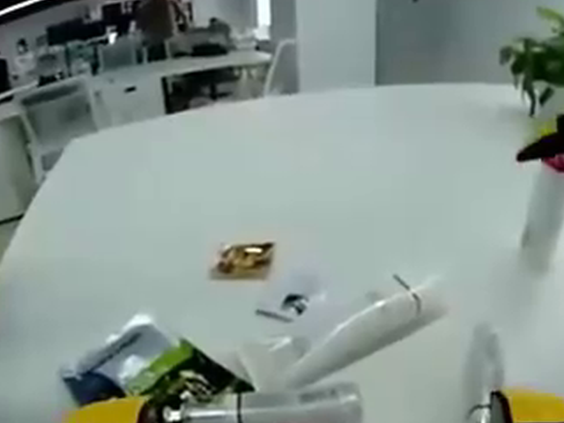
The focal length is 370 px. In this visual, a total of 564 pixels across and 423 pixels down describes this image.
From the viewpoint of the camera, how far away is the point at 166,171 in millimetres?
687

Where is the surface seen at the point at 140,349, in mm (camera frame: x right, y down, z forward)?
(-133, 124, 309)

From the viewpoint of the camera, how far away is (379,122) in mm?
880

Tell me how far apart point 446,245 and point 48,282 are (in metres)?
0.504

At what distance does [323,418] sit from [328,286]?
165 millimetres

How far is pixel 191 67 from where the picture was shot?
237.1 cm

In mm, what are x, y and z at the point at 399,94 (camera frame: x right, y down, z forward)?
(387, -399, 1175)

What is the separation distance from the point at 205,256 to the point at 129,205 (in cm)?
22.1

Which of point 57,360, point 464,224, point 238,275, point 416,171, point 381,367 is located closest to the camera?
point 381,367

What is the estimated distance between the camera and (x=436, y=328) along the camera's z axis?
30.5 centimetres

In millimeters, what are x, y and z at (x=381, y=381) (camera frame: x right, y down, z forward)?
(76, 134, 265)

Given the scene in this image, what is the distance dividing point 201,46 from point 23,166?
1731 mm

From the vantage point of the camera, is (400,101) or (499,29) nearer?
(400,101)

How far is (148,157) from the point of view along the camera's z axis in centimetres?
77.7

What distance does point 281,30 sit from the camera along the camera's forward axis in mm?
2889

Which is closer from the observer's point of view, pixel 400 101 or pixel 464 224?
pixel 464 224

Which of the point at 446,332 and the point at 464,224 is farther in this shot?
the point at 464,224

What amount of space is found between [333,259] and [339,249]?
2.2 centimetres

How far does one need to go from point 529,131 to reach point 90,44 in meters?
4.928

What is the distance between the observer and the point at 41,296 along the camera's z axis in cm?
38.7

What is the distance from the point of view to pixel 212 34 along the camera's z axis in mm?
3384

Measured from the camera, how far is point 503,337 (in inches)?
11.10

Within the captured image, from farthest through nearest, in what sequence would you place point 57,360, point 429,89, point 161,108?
point 161,108
point 429,89
point 57,360
